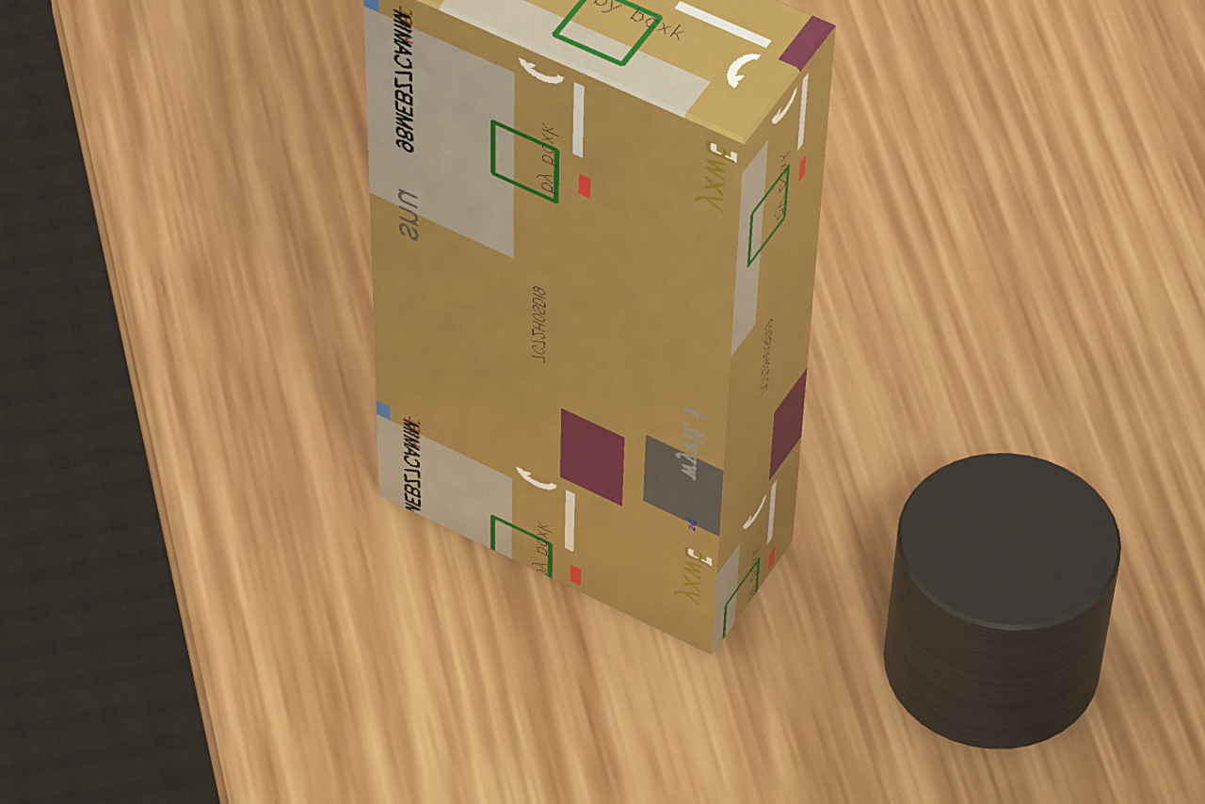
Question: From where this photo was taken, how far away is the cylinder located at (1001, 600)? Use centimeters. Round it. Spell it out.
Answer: ninety-five centimetres

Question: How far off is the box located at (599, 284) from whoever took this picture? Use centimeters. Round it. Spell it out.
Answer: ninety-two centimetres

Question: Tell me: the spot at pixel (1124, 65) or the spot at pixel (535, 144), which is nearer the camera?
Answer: the spot at pixel (535, 144)

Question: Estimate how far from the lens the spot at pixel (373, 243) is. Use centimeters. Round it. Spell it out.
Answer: ninety-five centimetres

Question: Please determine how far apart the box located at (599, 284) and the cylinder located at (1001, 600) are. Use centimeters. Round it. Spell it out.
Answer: eleven centimetres

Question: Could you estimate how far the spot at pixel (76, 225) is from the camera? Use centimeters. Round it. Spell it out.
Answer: two hundred seven centimetres

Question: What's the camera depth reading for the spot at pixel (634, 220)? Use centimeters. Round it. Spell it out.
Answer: ninety centimetres

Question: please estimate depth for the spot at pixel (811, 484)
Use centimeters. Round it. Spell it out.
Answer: one hundred three centimetres

